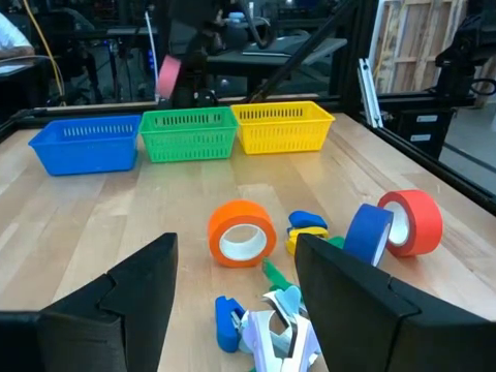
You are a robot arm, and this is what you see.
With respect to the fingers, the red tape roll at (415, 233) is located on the right.
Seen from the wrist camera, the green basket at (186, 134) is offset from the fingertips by 0.038 m to the left.
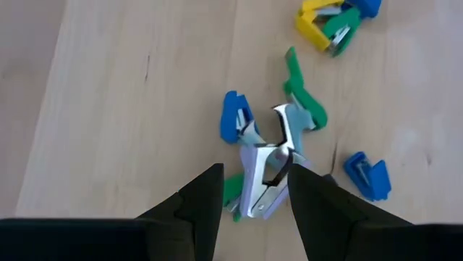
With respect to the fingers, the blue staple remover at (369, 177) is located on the right.
